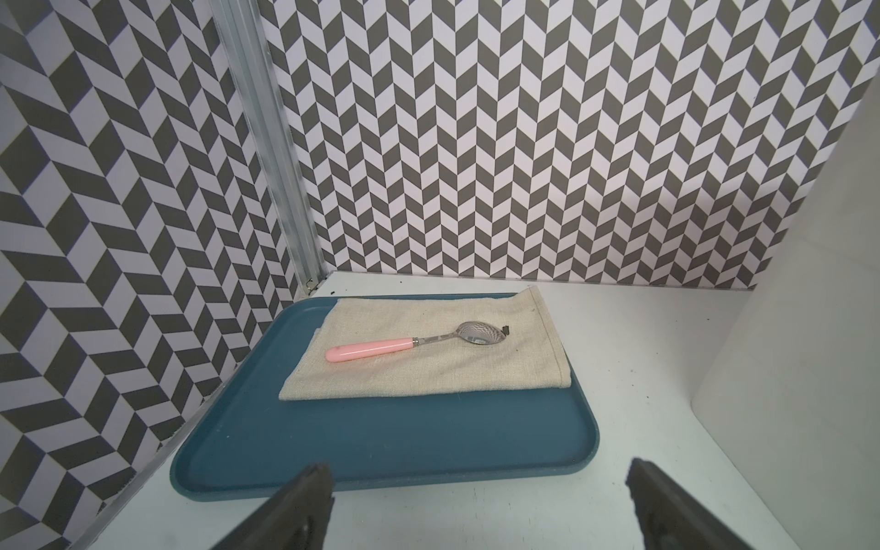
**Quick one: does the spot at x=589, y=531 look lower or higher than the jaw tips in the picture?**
Lower

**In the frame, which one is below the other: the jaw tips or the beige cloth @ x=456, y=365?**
The jaw tips

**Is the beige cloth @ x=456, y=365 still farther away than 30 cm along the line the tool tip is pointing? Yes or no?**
No

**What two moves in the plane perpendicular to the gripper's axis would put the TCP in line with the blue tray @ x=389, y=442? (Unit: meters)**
Left: 0.059 m / down: 0.122 m

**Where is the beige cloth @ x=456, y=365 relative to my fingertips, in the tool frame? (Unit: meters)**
Left: 0.007 m / down: 0.104 m / forward: 0.171 m

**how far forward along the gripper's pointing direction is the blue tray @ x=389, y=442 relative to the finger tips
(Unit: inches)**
4.2 in

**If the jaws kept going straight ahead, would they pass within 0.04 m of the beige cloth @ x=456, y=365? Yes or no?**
No

